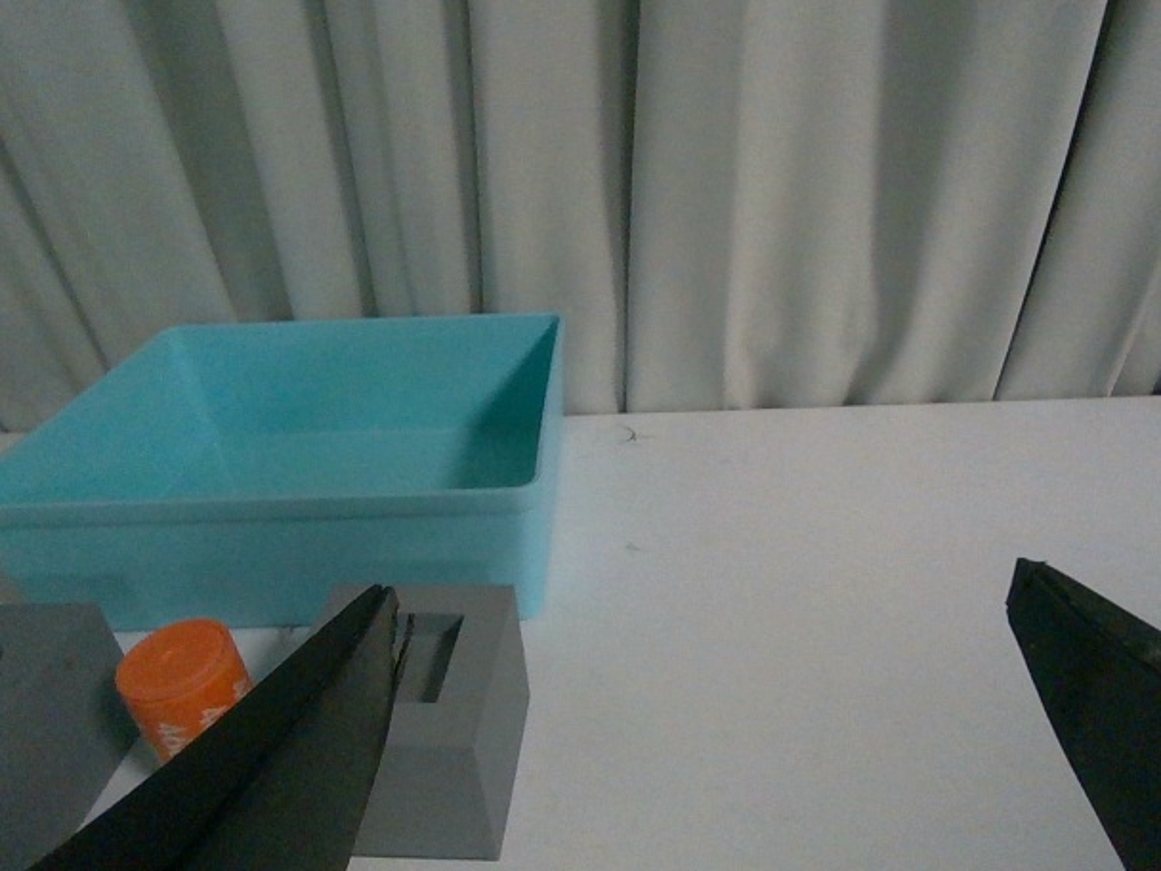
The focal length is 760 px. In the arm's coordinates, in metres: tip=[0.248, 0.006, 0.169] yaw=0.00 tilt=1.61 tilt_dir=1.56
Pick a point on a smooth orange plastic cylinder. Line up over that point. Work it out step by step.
Smooth orange plastic cylinder: pixel (184, 675)
Where the gripper would land: below the picture
Error right in the picture ≈ -0.195 m
Error up in the picture ≈ 0.156 m
Picture right, in the arm's axes = (cos(yaw), sin(yaw)) = (cos(0.00), sin(0.00)) = (1.000, 0.000)
Picture up, in the arm's axes = (-sin(yaw), cos(yaw)) = (0.000, 1.000)
Move = error right × picture right + error up × picture up = -0.195 × (1.000, 0.000) + 0.156 × (0.000, 1.000) = (-0.195, 0.156) m
Target = tip + move = (0.248, 0.006) + (-0.195, 0.156) = (0.053, 0.162) m
Distance to move = √((-0.195)² + 0.156²) = 0.250 m
Lined up to begin with (within 0.02 m)? 0.250 ≥ 0.02, so no
